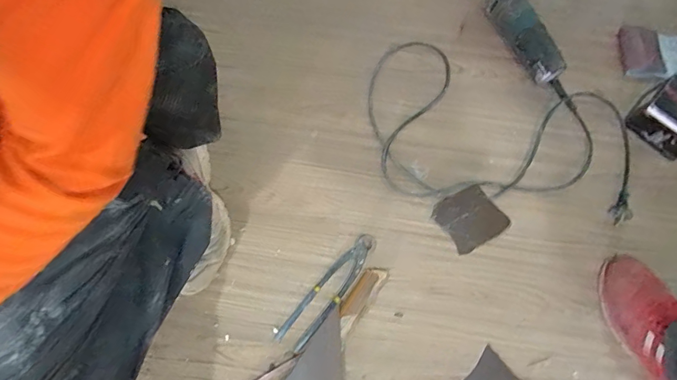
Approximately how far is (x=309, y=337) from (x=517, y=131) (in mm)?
540

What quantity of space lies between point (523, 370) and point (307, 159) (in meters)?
0.510

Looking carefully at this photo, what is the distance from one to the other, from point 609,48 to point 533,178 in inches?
13.83

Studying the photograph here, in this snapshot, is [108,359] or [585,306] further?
[585,306]

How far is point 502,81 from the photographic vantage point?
80.7 cm

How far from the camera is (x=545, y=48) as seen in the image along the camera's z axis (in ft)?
2.472

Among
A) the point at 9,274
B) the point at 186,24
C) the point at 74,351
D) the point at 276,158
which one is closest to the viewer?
the point at 9,274

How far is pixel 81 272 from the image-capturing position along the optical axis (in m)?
0.387

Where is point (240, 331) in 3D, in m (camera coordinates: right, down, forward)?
(-0.161, 0.233, 0.671)

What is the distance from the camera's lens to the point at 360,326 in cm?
67.3

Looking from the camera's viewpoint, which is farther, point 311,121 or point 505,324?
point 311,121

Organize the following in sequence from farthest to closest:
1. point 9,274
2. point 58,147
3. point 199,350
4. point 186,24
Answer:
point 199,350 → point 186,24 → point 9,274 → point 58,147

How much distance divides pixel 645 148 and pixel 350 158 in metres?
0.569

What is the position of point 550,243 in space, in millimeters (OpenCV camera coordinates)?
(376, 96, 724)

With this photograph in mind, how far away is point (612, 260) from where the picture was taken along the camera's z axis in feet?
2.376

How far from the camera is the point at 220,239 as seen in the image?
66.2 cm

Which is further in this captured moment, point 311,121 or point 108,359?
point 311,121

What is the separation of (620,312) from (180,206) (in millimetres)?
723

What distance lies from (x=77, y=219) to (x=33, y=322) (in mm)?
109

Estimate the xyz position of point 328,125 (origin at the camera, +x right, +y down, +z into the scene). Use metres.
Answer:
(-0.019, -0.123, 0.770)

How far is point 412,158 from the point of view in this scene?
758 millimetres

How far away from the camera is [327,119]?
772 millimetres

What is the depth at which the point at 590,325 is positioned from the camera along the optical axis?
692mm
